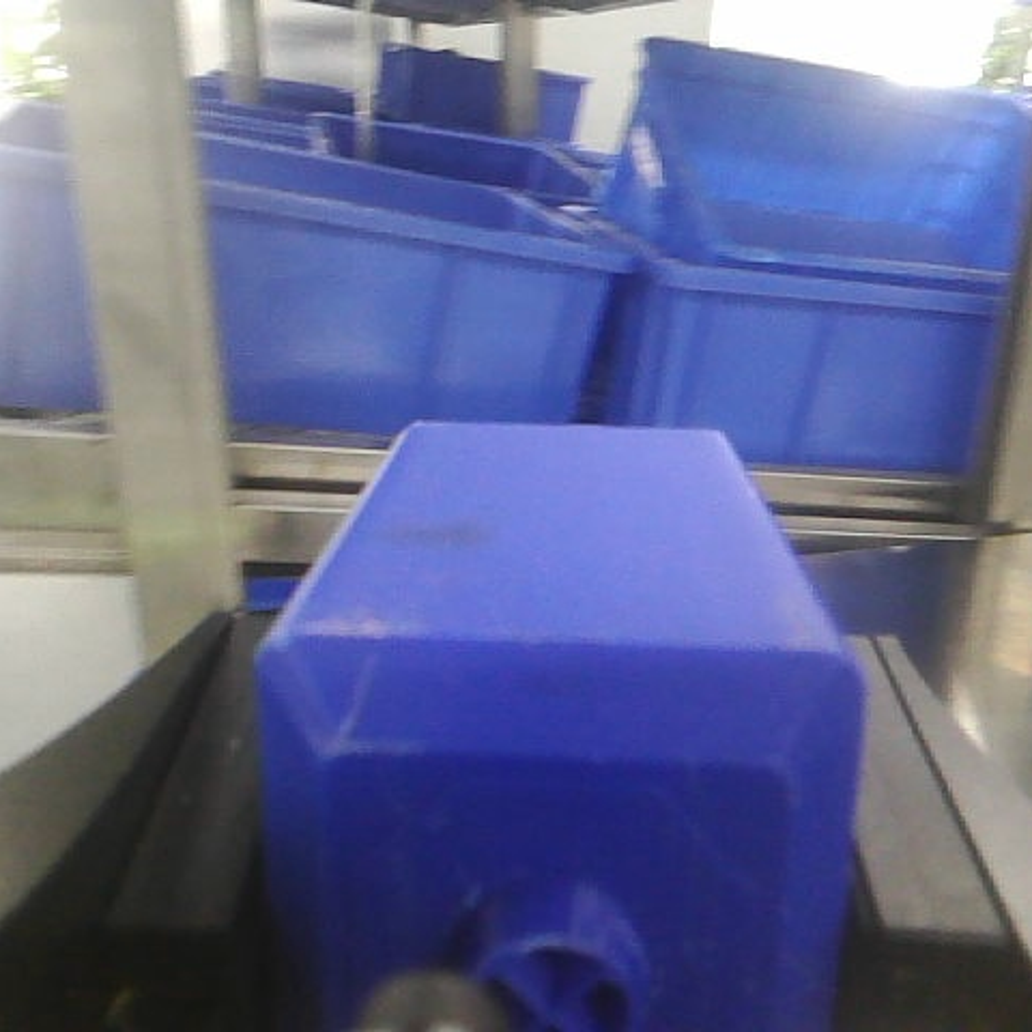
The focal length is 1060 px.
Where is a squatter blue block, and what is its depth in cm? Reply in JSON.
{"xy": [562, 686], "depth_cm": 7.3}
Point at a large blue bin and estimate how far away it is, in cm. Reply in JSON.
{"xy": [390, 299], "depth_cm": 75.0}
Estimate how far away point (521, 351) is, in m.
0.798
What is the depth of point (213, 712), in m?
0.098
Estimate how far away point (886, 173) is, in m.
1.081
